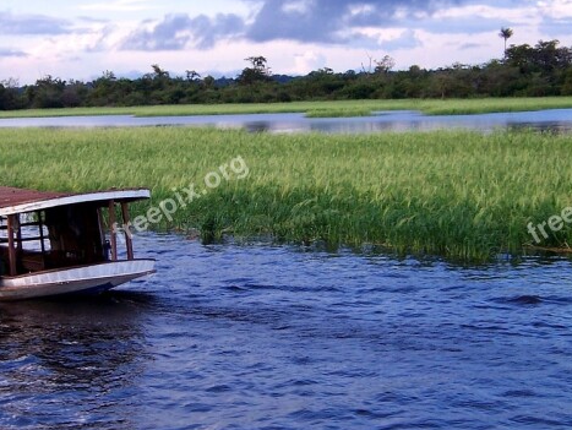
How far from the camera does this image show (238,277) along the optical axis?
17.5m

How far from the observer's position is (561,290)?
52.0ft

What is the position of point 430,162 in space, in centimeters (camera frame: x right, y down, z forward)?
(395, -144, 2819)

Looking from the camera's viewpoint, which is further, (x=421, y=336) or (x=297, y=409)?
(x=421, y=336)

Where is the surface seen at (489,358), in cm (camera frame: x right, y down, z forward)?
(245, 173, 1241)

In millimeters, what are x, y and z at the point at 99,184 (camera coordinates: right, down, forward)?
(-4978, -822, 26885)

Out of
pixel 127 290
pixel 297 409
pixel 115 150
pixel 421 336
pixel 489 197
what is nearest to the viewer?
pixel 297 409

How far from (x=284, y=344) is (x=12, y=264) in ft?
17.0

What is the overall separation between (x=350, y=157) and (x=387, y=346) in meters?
19.2

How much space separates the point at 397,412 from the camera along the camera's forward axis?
34.6 feet

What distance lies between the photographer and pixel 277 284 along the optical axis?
16.7 m

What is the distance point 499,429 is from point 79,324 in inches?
279

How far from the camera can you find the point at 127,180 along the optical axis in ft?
88.1

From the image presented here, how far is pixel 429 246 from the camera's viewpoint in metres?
19.5

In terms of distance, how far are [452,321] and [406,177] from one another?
10941 mm

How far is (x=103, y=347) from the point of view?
44.2 feet

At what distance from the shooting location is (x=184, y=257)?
19.8m

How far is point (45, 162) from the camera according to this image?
34.6 meters

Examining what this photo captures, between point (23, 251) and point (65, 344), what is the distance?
157 inches

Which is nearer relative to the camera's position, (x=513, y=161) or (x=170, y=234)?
(x=170, y=234)

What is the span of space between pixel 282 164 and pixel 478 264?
496 inches

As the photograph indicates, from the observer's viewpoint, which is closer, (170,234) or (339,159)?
(170,234)

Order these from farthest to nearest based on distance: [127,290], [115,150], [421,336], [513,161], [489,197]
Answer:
[115,150] → [513,161] → [489,197] → [127,290] → [421,336]
